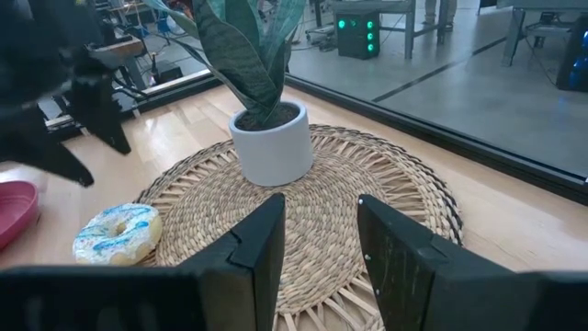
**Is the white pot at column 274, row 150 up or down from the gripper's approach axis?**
down

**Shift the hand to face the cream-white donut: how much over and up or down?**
left: 185 mm and down: 116 mm

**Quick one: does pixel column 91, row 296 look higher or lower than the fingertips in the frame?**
lower

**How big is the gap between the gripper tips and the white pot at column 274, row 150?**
235 mm

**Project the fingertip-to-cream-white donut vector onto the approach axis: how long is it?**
149 mm

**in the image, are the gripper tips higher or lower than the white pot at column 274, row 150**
lower

